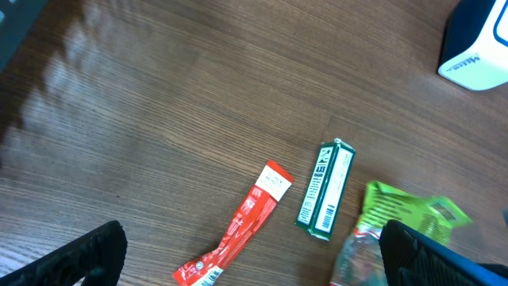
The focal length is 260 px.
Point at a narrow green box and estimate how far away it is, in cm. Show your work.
Pixel: (316, 218)
Opposite edges: (311, 234), (342, 141)
Span in pixels = sqrt((342 - 311)^2 + (234 - 141)^2) = 98 px
Real span: about 9.8 cm
Depth = focal length * real span / span in pixels = 260 * 9.8 / 98 = 26.0 cm
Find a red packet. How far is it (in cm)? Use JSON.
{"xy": [200, 271], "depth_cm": 23.8}
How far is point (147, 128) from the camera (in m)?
0.249
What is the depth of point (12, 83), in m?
0.223
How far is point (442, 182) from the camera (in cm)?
33.9
